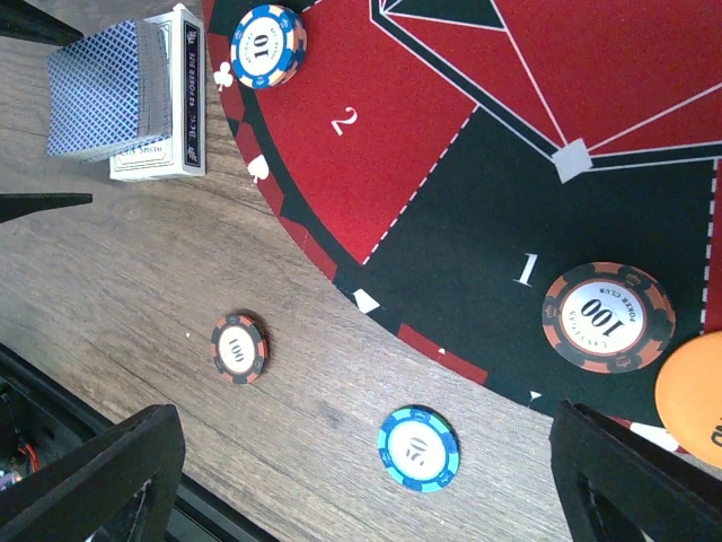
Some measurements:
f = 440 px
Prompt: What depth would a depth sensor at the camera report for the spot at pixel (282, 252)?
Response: 23.9 centimeters.

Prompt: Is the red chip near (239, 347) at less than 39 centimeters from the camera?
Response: Yes.

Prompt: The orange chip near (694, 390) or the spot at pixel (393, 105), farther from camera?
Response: The spot at pixel (393, 105).

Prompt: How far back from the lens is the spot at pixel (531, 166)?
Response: 17.7 centimeters.

